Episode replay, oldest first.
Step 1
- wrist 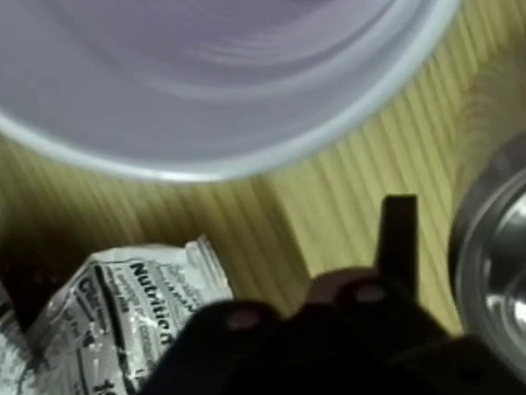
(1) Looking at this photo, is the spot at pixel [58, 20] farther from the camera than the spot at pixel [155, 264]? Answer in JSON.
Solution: {"answer": false}
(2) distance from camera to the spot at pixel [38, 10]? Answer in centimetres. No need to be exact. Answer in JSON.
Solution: {"answer_cm": 14}
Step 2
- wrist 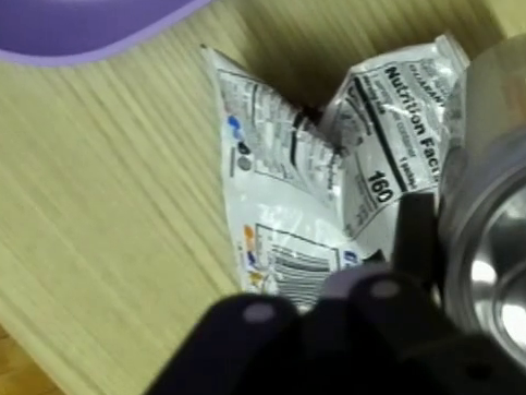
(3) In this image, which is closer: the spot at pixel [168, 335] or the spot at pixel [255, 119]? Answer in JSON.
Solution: {"answer": "spot at pixel [255, 119]"}
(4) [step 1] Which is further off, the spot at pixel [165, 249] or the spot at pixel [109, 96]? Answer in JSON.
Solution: {"answer": "spot at pixel [165, 249]"}
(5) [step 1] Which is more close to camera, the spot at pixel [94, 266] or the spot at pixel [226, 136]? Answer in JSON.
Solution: {"answer": "spot at pixel [226, 136]"}
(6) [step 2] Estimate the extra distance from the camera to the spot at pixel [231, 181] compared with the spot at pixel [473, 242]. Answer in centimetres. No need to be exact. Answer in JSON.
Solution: {"answer_cm": 18}
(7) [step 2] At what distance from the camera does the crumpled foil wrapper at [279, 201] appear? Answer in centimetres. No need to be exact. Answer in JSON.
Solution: {"answer_cm": 30}
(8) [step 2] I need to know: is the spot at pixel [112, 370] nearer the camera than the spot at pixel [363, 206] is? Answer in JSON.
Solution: {"answer": false}
